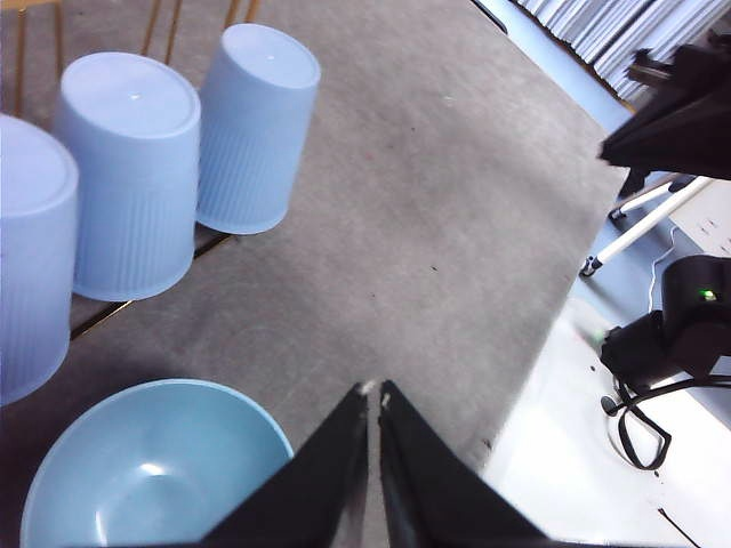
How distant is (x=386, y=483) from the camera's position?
108 millimetres

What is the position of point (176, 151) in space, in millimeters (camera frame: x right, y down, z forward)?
(-91, -57, 239)

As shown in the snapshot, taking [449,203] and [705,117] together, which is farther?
[449,203]

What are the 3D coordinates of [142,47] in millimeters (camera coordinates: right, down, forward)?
(-205, -201, 461)

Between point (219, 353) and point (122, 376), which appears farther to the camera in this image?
point (219, 353)

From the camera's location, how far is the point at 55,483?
0.232m

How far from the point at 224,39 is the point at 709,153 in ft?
0.808

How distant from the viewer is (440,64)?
70.1 centimetres

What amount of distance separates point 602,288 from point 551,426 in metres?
1.731

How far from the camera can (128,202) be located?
0.243m

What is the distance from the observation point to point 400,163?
0.546m

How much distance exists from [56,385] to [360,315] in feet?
0.688

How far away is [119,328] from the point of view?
324 millimetres

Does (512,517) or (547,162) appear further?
(547,162)

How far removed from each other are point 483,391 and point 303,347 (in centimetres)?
16.1

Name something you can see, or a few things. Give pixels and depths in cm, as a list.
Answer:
- bowl (149,468): 28.2 cm

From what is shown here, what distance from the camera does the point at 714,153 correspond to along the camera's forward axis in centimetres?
23.4

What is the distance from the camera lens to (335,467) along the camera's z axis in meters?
0.084
